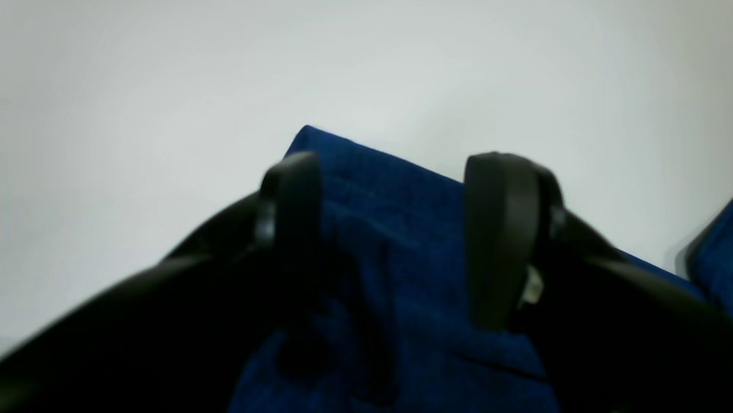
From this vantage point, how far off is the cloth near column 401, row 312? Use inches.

7 inches.

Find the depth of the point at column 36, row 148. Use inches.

7 inches.

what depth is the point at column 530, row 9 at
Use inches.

9 inches.

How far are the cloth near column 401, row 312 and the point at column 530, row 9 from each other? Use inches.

7 inches.

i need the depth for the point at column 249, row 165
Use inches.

7 inches.

